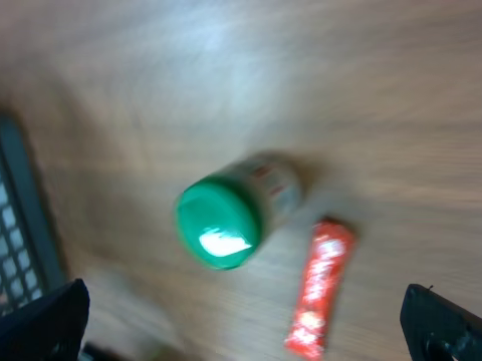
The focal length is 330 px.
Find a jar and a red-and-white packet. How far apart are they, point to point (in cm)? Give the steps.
Jar: at (242, 201), depth ≈ 21.6 cm
Red-and-white packet: at (333, 239), depth ≈ 26.4 cm
Difference across the image ≈ 8.1 cm
Depth difference = 26.4 - 21.6 = 4.8 cm
Straight-line distance = √(difference across the image² + depth difference²) = √(8.1² + 4.8²) = 9.4 cm
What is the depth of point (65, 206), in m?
0.480
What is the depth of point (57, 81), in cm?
39.6
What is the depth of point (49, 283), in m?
0.536
